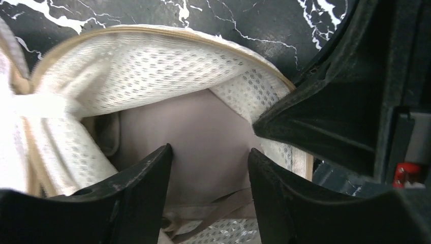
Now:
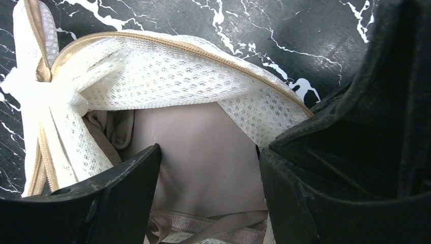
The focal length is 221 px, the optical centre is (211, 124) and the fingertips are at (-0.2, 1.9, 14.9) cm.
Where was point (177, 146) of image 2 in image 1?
[177, 140]
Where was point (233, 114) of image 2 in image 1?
[226, 97]
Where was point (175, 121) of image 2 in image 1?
[168, 116]
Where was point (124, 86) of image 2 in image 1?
[119, 85]
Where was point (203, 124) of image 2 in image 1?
[198, 112]
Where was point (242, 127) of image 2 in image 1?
[236, 109]
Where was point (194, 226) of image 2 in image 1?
[202, 213]
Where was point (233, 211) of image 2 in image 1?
[235, 189]
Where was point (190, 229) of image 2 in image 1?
[199, 217]
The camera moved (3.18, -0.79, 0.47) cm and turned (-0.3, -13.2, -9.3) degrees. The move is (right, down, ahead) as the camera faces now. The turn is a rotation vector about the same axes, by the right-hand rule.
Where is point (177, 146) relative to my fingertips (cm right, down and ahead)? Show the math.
Match in image 1: (177, 140)
Lens distortion: small
Without the rotation = (177, 140) rotated by (0.3, 13.2, 9.3) degrees = (226, 137)
Shift in x = 226 - 177 = 49 px
Pixels from centre = 226 - 211 = 15 px
Depth = (focal length · move right - pixels from centre · move ahead) / shift = (221 · 3.18 - 15 · 0.47) / 49 = (702.78 - 7.05) / 49 = 695.73 / 49 = 14.2 cm
Right of the camera = (x - centre x) · depth / focal length = (177 - 211) · 14.2 / 221 = -2.2 cm
Down from the camera = (y - centre y) · depth / focal length = (146 - 124) · 14.2 / 221 = 1.4 cm
From the fingertips = (right, down, depth) - fingertips = (-2.2, 1.4, 14.2) - (-0.2, 1.9, 14.9) = (-2.0, -0.5, -0.7) cm
Between the fingers? yes
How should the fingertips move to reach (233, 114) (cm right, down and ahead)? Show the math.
Match in image 1: (226, 97)
Lens distortion: small
Without the rotation = (226, 97) rotated by (0.3, 13.2, 9.3) degrees = (283, 102)
Shift in x = 283 - 233 = 50 px
Pixels from centre = 283 - 211 = 72 px
Depth = (focal length · move right - pixels from centre · move ahead) / shift = (221 · 3.18 - 72 · 0.47) / 50 = (702.78 - 33.84) / 50 = 668.94 / 50 = 13.4 cm
Right of the camera = (x - centre x) · depth / focal length = (233 - 211) · 13.4 / 221 = 1.3 cm
Down from the camera = (y - centre y) · depth / focal length = (114 - 124) · 13.4 / 221 = -0.6 cm
From the fingertips = (right, down, depth) - fingertips = (1.3, -0.6, 13.4) - (-0.2, 1.9, 14.9) = (1.5, -2.5, -1.5) cm
Between the fingers? no
